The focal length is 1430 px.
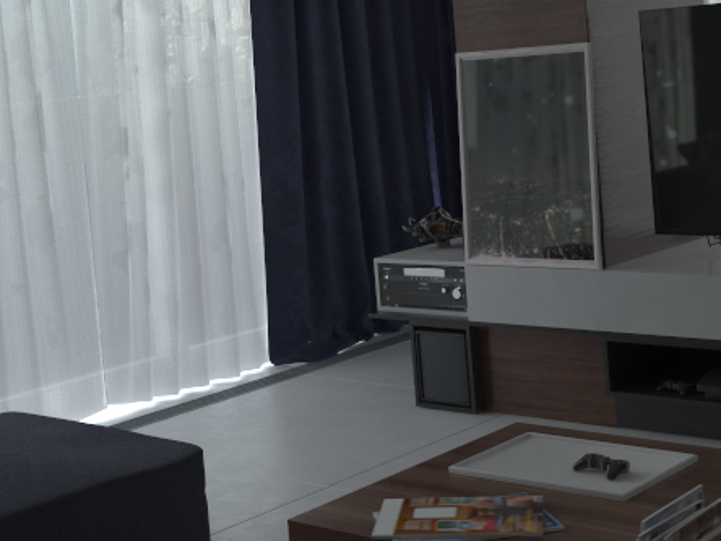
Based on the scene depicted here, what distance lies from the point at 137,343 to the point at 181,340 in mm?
233

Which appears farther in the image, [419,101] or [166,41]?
[419,101]

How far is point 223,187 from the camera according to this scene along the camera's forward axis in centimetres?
556

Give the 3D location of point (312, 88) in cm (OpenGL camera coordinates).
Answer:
(-20, 76, -596)

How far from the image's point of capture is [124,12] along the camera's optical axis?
519 centimetres

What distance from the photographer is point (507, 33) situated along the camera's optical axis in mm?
4628

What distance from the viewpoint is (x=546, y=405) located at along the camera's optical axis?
15.7ft

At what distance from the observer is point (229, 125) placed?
5647 millimetres

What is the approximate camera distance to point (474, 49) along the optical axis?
4718 millimetres

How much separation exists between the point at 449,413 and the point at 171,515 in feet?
5.39

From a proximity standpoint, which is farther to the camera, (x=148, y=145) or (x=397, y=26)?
(x=397, y=26)

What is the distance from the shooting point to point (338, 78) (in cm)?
604

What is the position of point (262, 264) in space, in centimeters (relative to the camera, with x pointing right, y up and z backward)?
(-40, 3, -584)

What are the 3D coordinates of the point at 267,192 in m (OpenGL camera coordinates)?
(-0.38, 0.32, -5.80)

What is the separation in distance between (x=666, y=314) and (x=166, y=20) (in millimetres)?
2197

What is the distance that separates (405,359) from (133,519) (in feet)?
8.37

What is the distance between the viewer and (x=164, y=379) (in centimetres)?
542

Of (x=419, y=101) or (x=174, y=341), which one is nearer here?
(x=174, y=341)

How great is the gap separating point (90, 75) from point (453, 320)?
1.57 m

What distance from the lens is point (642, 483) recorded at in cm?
288

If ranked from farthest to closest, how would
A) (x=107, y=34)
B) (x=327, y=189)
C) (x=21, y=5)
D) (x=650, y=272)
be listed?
(x=327, y=189) → (x=107, y=34) → (x=21, y=5) → (x=650, y=272)

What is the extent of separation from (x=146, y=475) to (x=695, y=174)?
6.59 ft

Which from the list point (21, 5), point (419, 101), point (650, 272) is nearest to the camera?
point (650, 272)
